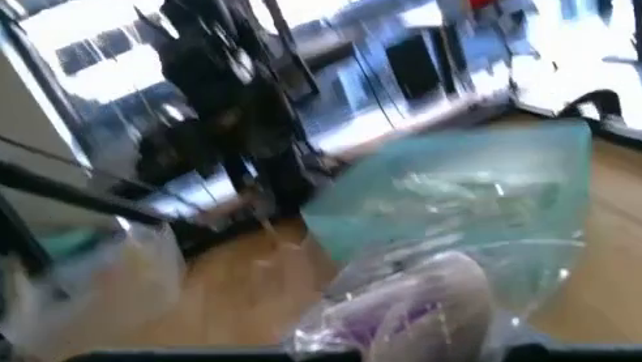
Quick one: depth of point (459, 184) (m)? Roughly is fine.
Roughly 0.48 m from the viewpoint.
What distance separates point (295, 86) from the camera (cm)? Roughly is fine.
It's roughly 42 cm from the lens.
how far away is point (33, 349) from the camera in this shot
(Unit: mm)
Its depth is about 502 mm.
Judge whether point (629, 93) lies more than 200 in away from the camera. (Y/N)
N
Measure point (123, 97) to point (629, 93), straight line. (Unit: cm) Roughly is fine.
It's about 349 cm.
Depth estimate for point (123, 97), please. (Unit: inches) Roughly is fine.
Estimated at 133 in.
